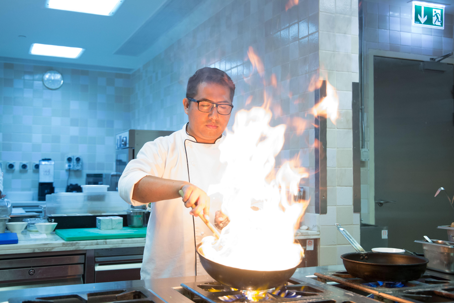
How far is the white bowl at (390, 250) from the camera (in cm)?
150.3
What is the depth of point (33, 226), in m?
3.295
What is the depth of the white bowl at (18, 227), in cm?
309.0
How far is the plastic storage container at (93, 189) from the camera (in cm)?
392.4
